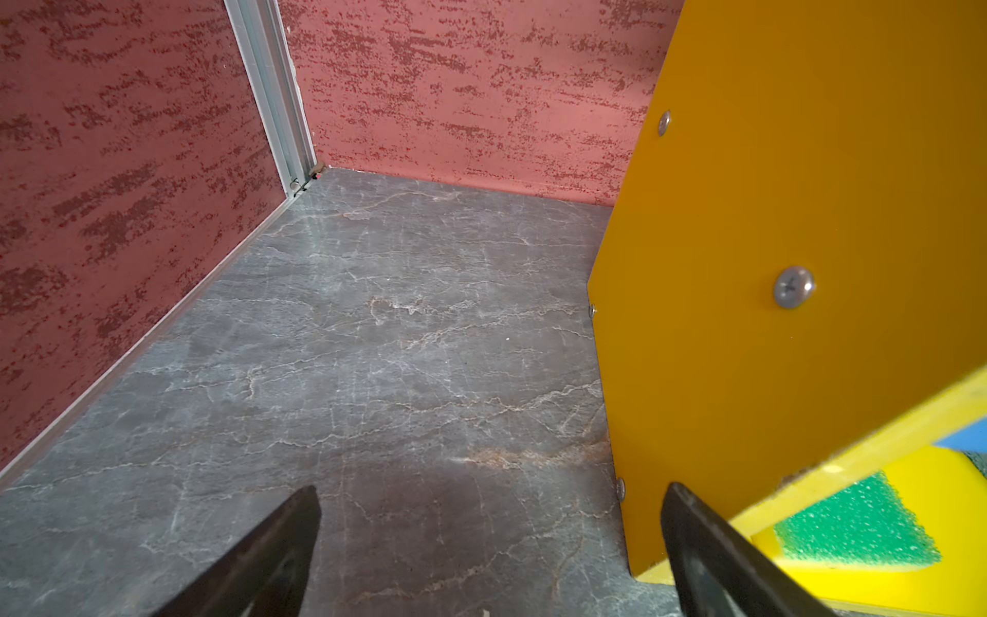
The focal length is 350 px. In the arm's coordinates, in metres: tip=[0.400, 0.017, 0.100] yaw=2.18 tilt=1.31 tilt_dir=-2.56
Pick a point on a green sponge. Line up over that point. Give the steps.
Green sponge: at (858, 530)
Where the gripper would land: (472, 585)
Error right in the picture ≈ 0.174 m
Error up in the picture ≈ 0.014 m
Picture right, in the arm's axes = (cos(yaw), sin(yaw)) = (cos(2.18), sin(2.18)) = (-0.572, 0.820)
Picture up, in the arm's axes = (-sin(yaw), cos(yaw)) = (-0.820, -0.572)
Move = error right * picture right + error up * picture up = 0.174 * (-0.572, 0.820) + 0.014 * (-0.820, -0.572) = (-0.111, 0.135) m
New position = tip + move = (0.400, 0.017) + (-0.111, 0.135) = (0.289, 0.152) m
Length of the move = sqrt((-0.111)^2 + 0.135^2) = 0.175 m
Already lined up (within 0.02 m)? 0.175 >= 0.02, so no
